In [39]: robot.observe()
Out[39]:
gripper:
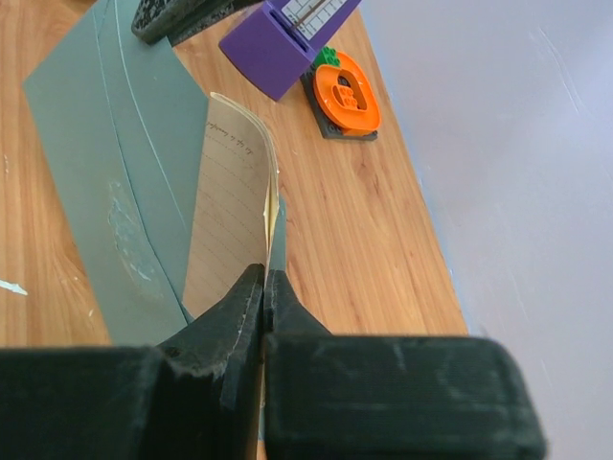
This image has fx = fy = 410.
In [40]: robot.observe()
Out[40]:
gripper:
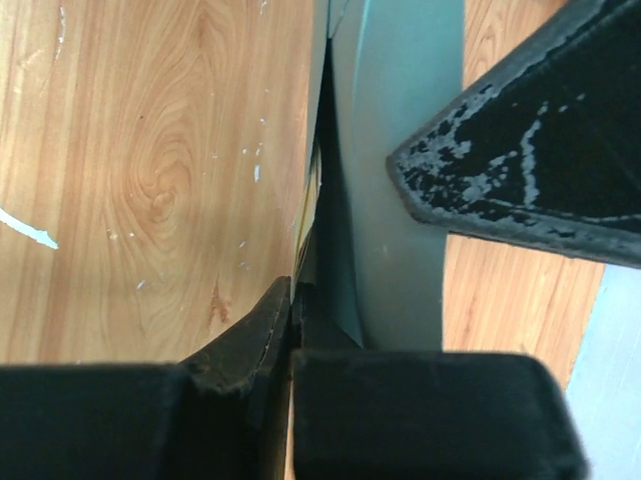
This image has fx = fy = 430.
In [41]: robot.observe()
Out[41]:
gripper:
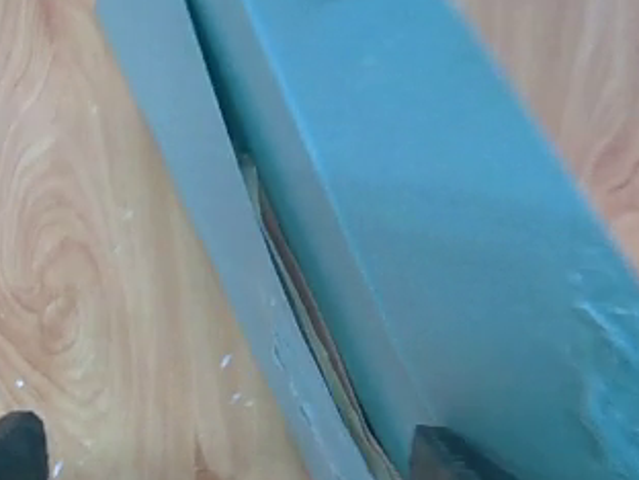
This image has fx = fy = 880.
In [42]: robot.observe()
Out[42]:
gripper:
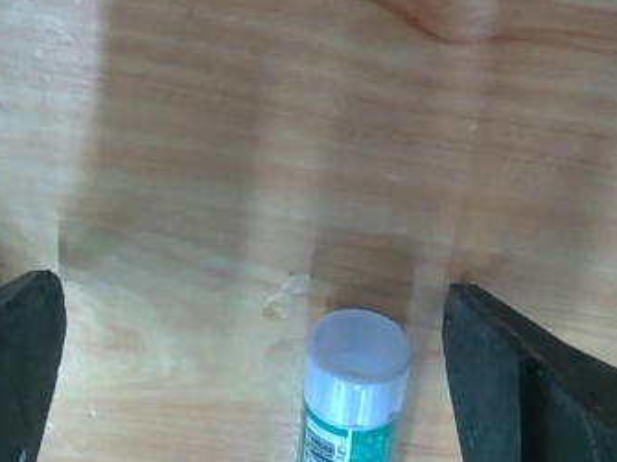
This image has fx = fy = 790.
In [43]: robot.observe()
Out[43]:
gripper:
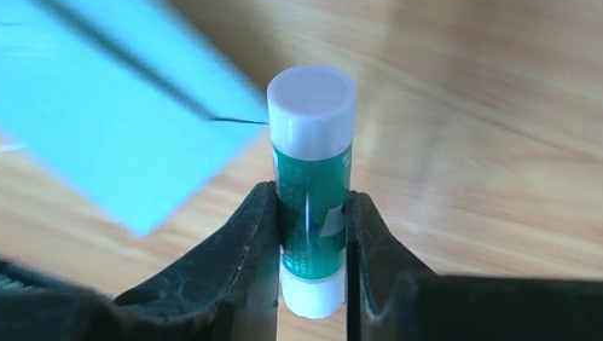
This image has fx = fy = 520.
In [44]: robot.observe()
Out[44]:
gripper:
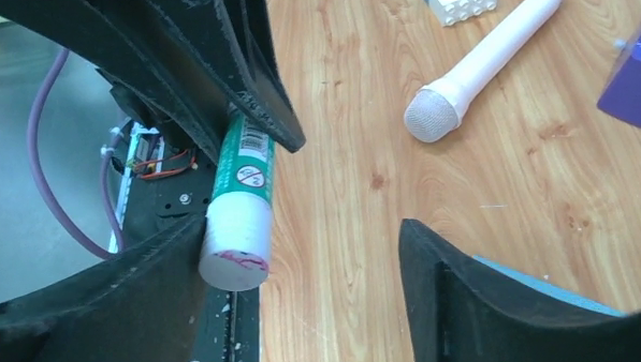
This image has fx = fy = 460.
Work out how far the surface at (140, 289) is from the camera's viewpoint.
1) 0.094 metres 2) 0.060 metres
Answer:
1)
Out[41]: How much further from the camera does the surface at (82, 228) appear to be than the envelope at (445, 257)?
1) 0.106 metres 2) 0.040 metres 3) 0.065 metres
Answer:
1)
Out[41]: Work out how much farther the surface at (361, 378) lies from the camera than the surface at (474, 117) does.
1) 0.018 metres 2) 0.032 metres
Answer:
2)
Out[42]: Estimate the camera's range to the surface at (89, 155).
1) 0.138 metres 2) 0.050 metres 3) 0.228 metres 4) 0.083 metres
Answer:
1)
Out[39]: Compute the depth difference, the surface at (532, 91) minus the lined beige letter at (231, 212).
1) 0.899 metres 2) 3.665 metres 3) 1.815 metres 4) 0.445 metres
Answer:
4)
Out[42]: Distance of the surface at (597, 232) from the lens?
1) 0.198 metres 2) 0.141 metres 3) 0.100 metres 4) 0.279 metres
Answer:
2)
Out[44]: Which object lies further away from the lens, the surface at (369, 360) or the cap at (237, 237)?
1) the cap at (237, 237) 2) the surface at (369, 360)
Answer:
2)
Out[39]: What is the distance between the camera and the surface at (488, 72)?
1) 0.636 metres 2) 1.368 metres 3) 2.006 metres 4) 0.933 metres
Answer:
1)
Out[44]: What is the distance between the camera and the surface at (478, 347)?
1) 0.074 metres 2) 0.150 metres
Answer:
1)
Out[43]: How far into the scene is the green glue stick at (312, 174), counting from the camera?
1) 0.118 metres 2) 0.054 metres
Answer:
1)
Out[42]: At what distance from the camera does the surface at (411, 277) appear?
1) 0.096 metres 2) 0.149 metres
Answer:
2)
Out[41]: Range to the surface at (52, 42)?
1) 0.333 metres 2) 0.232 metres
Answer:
2)
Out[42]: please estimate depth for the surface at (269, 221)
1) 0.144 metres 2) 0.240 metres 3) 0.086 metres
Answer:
1)
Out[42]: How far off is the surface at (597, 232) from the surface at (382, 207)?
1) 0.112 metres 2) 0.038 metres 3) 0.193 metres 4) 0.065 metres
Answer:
2)
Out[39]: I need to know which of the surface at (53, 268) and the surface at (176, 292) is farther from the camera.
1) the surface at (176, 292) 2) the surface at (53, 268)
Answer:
2)
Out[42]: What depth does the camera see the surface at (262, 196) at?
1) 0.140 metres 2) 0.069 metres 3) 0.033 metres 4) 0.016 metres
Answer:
1)
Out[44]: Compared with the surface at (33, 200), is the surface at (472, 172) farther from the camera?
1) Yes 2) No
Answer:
2)
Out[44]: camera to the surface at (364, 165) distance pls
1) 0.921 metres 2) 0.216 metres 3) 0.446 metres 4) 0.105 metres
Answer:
3)
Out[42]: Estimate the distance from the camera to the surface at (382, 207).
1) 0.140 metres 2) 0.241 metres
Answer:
1)
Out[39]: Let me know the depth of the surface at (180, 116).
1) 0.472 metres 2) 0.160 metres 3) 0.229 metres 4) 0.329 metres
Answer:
2)
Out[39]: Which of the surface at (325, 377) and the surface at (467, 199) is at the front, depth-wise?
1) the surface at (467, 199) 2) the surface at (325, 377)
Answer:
2)
